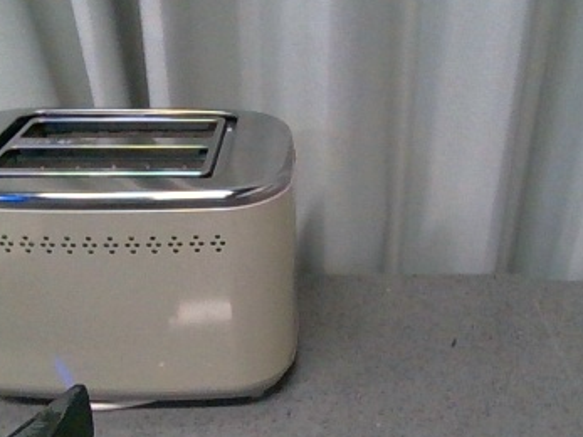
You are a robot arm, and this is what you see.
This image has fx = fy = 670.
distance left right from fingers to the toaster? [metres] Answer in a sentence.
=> Measured sideways from the fingers, the position of the toaster is 0.126 m to the left.
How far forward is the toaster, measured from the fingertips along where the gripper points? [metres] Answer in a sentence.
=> The fingertips would draw even with the toaster after a forward move of 0.290 m.
